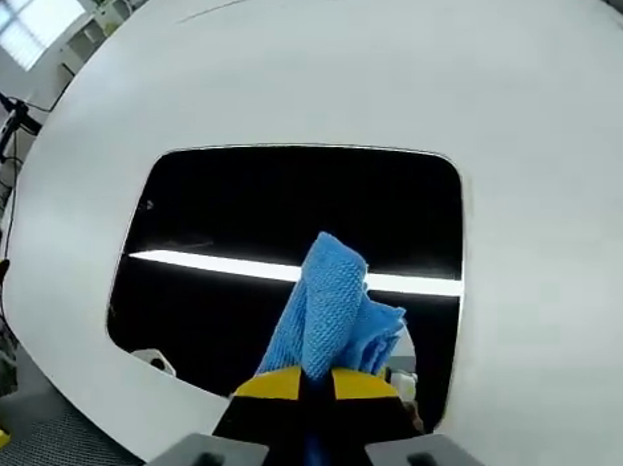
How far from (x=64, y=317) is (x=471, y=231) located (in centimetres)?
33.8

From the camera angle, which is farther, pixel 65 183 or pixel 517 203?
pixel 65 183

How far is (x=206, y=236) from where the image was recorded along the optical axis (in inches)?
6.57

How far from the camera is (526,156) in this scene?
14.9cm

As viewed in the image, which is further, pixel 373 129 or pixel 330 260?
pixel 373 129

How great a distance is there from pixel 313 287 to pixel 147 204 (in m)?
0.16

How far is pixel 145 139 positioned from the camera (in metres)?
0.23

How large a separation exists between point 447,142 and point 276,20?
271mm

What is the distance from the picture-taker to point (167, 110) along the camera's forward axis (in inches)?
9.52

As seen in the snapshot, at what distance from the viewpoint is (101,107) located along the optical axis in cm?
30.4

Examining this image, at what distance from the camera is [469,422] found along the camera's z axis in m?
0.10

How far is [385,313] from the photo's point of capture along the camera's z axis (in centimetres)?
10.7

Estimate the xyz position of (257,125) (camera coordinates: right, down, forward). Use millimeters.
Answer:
(-40, -83, 200)

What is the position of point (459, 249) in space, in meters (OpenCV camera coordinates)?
(0.078, 0.008, 0.133)

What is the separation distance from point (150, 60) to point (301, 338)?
0.45 m

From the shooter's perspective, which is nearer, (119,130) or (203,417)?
(203,417)

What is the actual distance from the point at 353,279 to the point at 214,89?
0.767 ft

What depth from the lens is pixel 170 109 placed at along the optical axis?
0.24 metres

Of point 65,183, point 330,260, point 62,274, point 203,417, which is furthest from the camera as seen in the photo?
point 65,183

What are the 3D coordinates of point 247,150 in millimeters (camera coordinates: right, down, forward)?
(-45, -59, 187)

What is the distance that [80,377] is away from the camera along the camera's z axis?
0.504 ft

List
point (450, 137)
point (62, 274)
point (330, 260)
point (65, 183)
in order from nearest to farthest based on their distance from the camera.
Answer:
point (330, 260), point (450, 137), point (62, 274), point (65, 183)

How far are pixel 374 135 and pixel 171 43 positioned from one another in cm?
38.7
